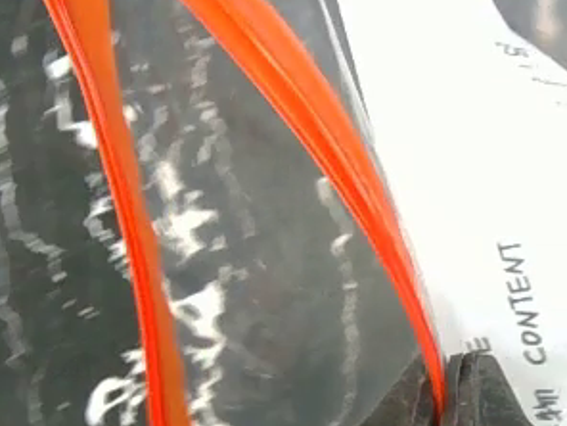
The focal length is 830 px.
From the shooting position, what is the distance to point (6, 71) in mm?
373

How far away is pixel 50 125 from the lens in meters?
0.366

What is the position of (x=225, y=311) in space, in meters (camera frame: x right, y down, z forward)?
(-0.021, 0.039, 0.337)

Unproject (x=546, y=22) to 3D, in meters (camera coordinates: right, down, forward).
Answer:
(0.098, -0.073, 0.305)

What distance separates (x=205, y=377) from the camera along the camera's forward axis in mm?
338

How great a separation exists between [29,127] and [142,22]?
0.205ft

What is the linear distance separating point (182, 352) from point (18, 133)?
0.111 meters

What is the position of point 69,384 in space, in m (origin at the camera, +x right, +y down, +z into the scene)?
(-0.082, 0.069, 0.356)

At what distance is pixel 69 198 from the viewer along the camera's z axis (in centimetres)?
36.1

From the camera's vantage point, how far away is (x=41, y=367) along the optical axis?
36.0 centimetres

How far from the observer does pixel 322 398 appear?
0.322 meters

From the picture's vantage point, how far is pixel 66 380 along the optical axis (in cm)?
35.6

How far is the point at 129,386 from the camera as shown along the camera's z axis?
0.348 meters

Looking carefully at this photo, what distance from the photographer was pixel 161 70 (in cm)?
35.2
